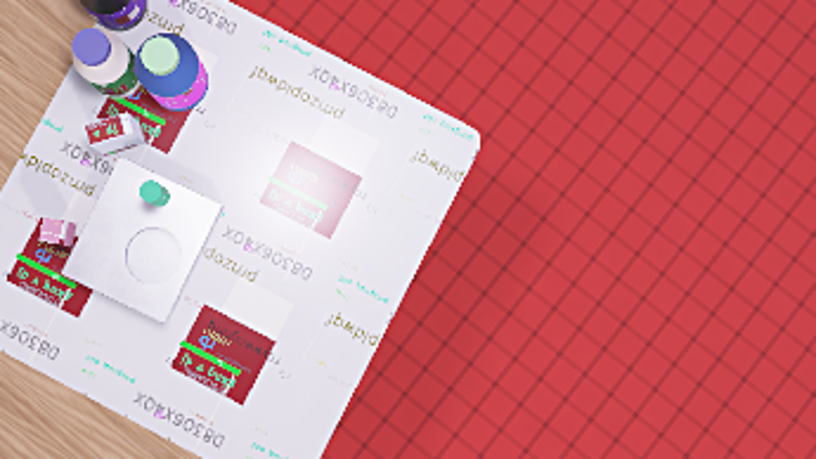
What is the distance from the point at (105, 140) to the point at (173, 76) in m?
0.088 m
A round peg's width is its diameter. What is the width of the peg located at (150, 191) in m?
0.019 m
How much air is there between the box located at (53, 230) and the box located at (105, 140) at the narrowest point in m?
0.068 m
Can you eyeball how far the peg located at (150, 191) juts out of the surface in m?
0.056 m
